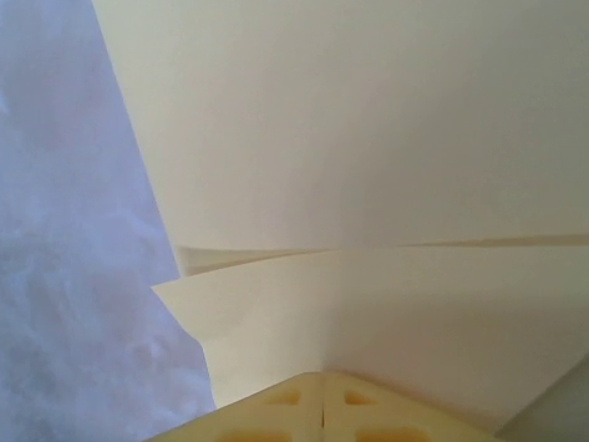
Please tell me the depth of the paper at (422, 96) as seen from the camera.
2.6 inches
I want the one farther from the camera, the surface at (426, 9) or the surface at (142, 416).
the surface at (142, 416)
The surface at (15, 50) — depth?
5.1 inches
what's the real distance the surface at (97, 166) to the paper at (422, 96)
3.4 inches
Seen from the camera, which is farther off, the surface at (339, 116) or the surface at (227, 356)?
the surface at (227, 356)
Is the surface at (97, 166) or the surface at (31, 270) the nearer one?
the surface at (97, 166)
